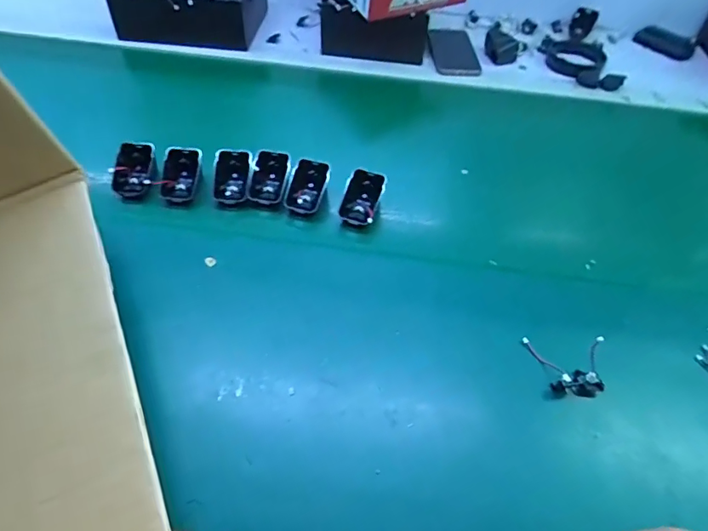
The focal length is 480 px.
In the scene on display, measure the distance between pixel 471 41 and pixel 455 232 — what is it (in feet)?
1.42

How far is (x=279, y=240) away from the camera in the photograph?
0.61 meters

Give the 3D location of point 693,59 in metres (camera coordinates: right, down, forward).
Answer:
(0.683, -0.414, 0.961)

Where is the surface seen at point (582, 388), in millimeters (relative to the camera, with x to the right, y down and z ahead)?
(213, 115, 445)

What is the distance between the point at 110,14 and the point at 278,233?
532mm

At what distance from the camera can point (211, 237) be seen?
2.010 feet

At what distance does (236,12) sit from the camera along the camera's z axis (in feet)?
2.60

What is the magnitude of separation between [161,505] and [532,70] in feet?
2.85

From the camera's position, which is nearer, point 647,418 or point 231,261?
point 647,418

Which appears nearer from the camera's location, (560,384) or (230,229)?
(560,384)

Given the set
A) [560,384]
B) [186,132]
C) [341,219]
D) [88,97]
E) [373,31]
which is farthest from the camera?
[186,132]

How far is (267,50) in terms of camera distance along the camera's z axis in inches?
33.15

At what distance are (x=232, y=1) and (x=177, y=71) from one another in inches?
7.61

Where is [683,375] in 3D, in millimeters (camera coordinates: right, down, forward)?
(326, 109, 472)

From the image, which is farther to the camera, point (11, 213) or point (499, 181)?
point (499, 181)

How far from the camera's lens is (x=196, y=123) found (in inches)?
38.14

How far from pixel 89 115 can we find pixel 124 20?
0.18 m

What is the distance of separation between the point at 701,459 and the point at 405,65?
28.14 inches

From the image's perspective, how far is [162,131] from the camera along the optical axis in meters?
0.95

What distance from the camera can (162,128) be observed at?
950 mm

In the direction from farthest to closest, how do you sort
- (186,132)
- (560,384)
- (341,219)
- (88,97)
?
(186,132) → (88,97) → (341,219) → (560,384)

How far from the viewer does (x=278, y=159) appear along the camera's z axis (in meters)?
0.61

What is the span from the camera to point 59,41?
2.653ft
